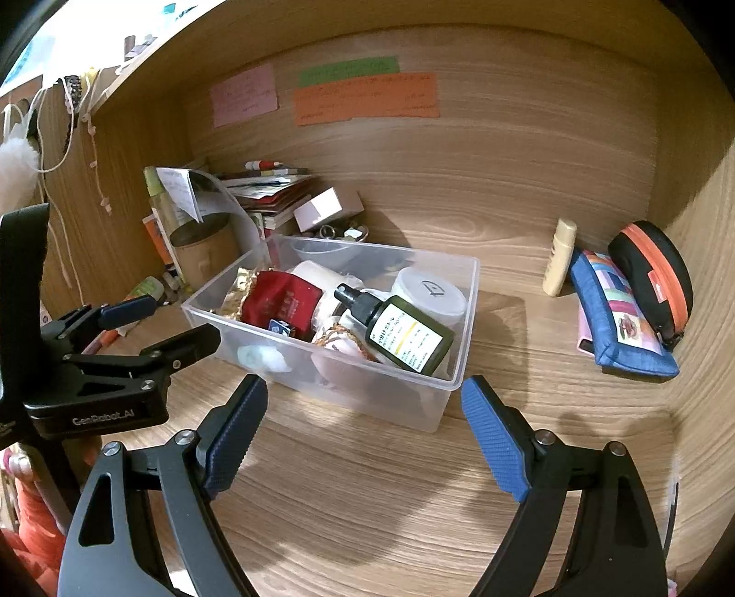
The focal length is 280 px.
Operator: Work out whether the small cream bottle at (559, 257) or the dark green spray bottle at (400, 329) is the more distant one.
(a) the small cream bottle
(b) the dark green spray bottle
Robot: a
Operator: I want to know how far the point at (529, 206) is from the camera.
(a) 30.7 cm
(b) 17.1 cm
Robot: a
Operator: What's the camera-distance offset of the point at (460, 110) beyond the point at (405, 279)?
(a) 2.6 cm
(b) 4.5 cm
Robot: b
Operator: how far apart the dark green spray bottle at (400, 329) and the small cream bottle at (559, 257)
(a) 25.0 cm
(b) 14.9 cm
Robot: a
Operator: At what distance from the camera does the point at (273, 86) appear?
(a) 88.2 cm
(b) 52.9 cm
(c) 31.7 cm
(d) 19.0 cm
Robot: c
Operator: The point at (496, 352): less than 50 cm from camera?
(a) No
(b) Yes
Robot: b
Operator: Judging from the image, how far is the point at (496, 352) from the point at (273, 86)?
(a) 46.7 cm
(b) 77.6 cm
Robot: a
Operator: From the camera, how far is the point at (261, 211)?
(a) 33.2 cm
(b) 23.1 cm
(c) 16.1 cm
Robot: a
